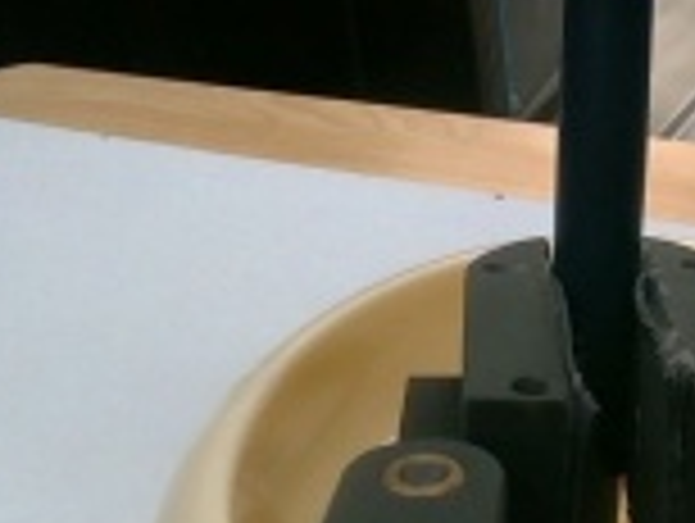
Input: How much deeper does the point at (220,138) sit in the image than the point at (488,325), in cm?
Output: Something like 40.7 cm.
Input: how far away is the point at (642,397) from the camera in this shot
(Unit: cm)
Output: Maybe 9.2 cm.
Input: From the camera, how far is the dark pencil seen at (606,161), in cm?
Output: Roughly 9.5 cm from the viewpoint.
